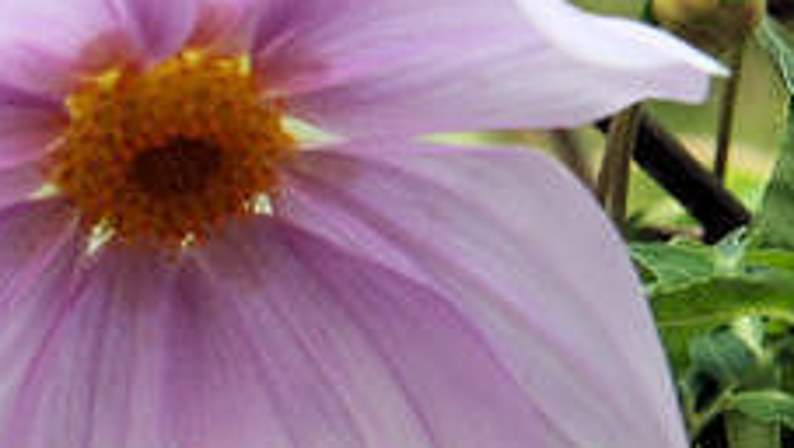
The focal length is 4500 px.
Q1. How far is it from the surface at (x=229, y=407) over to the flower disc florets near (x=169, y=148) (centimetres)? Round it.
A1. 3 cm

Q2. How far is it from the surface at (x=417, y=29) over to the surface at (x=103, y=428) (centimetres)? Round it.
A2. 6 cm

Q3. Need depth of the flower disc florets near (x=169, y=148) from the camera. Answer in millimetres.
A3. 543 mm

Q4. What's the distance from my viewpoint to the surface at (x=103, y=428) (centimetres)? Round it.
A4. 53 cm

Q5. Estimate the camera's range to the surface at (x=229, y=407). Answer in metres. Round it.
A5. 0.53 m

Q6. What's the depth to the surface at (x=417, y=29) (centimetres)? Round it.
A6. 50 cm

